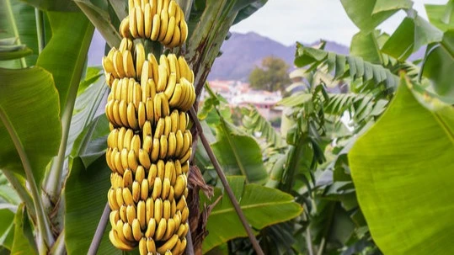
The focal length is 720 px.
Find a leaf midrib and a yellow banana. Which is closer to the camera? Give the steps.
Leaf midrib: at (249, 207), depth: about 425.8 cm
Yellow banana: at (145, 82), depth: about 277.9 cm
Compare the depths: 277.9 < 425.8
Closer: yellow banana
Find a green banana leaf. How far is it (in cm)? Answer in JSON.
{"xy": [66, 51], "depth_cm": 367.9}
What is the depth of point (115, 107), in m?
2.787
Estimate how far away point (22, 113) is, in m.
3.296
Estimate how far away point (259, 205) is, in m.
4.251
